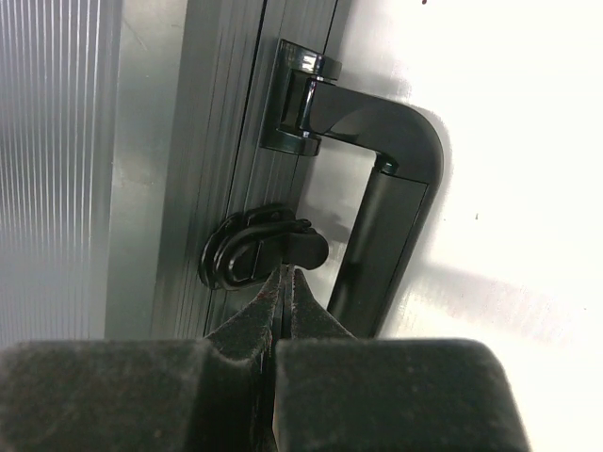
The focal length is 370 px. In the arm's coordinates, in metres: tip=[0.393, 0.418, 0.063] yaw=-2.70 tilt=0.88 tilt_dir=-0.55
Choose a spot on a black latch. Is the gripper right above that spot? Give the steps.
Black latch: at (260, 239)
Where the gripper would land: (350, 250)
Error right in the image ≈ -0.016 m
Error up in the image ≈ 0.013 m
Image right, in the arm's axes = (cos(yaw), sin(yaw)) = (cos(-2.70), sin(-2.70)) = (-0.904, -0.427)
Image up, in the arm's axes = (-sin(yaw), cos(yaw)) = (0.427, -0.904)
Move = error right × image right + error up × image up = -0.016 × (-0.904, -0.427) + 0.013 × (0.427, -0.904) = (0.020, -0.005) m
New position = tip + move = (0.393, 0.418) + (0.020, -0.005) = (0.413, 0.413) m
Length of the move = √(0.020² + (-0.005)²) = 0.021 m
Lined up (within 0.02 m)? 0.021 ≥ 0.02, so no
